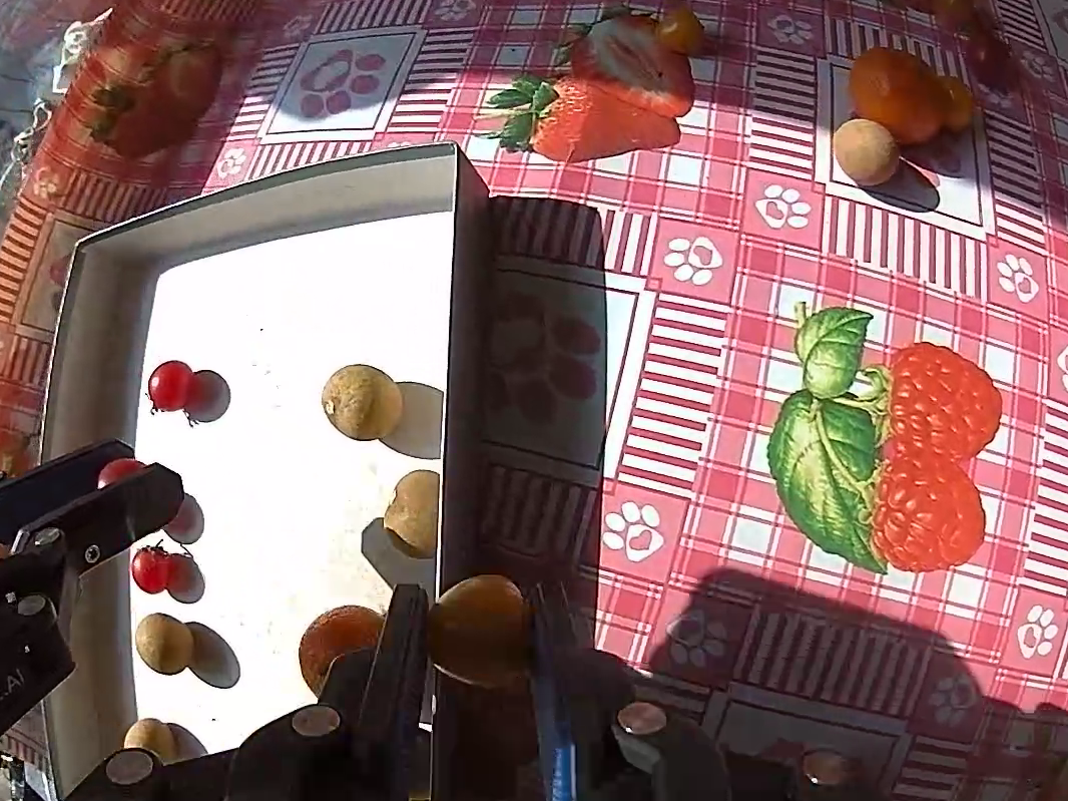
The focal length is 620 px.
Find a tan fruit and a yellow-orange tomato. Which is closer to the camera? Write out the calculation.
Tan fruit: at (866, 154), depth ≈ 15.7 cm
Yellow-orange tomato: at (481, 631), depth ≈ 10.7 cm
Depths: 10.7 < 15.7
Closer: yellow-orange tomato
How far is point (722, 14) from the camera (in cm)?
19.8
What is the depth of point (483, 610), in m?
0.108
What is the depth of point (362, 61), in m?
0.253
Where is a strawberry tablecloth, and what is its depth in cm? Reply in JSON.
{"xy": [689, 326], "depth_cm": 19.2}
